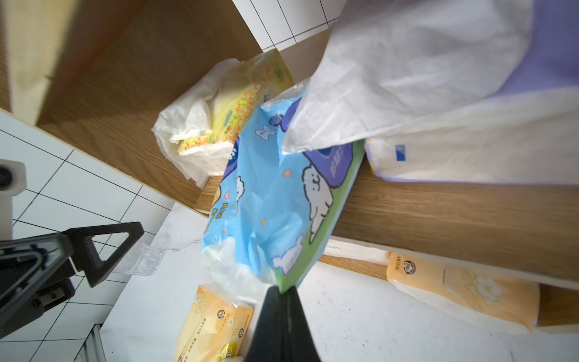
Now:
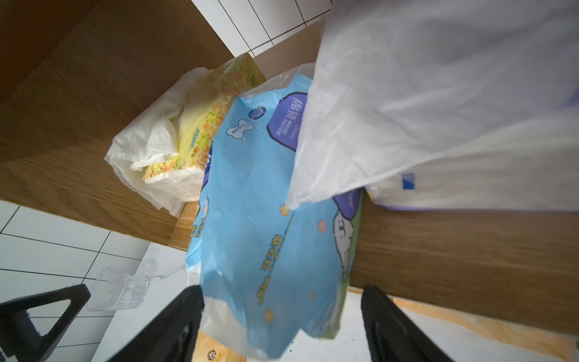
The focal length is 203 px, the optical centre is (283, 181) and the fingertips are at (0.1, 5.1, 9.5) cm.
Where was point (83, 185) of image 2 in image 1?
[134, 146]
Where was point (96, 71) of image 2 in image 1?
[150, 52]
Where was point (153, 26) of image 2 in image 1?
[196, 16]
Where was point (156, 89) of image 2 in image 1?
[194, 73]
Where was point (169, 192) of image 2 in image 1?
[197, 166]
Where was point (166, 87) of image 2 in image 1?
[203, 72]
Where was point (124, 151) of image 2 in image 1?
[167, 124]
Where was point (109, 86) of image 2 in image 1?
[158, 67]
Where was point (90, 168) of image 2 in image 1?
[140, 133]
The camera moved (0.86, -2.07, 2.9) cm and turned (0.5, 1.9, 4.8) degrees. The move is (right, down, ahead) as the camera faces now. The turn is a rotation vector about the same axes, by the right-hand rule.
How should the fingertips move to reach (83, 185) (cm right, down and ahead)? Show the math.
Match in image 1: (134, 146)
Lens distortion: small
Without the rotation = (134, 146) rotated by (-0.5, -1.9, -4.8) degrees = (121, 160)
Disparity in x = 121 - 83 = 38 px
Pixels from centre = 121 - 283 = -162 px
Depth = (focal length × move right - pixels from centre × move ahead) / disparity = (203 × 0.86 - (-162) × 2.9) / 38 = (174.58 - (-469.8)) / 38 = 644.38 / 38 = 17.0 cm
Right of the camera = (x - centre x) × depth / focal length = (83 - 283) × 17.0 / 203 = -16.7 cm
Down from the camera = (y - centre y) × depth / focal length = (185 - 181) × 17.0 / 203 = 0.3 cm
From the fingertips = (right, down, depth) - fingertips = (-16.7, 0.3, 17.0) - (0.1, 5.1, 9.5) = (-16.8, -4.8, 7.5) cm
If I closed now, would that point be between the fingertips? no
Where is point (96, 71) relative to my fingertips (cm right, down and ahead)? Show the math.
Match in image 1: (150, 52)
Lens distortion: small
Without the rotation = (150, 52) rotated by (-0.5, -1.9, -4.8) degrees = (130, 64)
Disparity in x = 130 - 96 = 34 px
Pixels from centre = 130 - 283 = -153 px
Depth = (focal length × move right - pixels from centre × move ahead) / disparity = (203 × 0.86 - (-153) × 2.9) / 34 = (174.58 - (-443.7)) / 34 = 618.28 / 34 = 18.2 cm
Right of the camera ≈ -16.9 cm
Down from the camera ≈ -9.2 cm
From the fingertips = (right, down, depth) - fingertips = (-16.9, -9.2, 18.2) - (0.1, 5.1, 9.5) = (-17.0, -14.3, 8.7) cm
If I closed now, would that point be between the fingertips? no
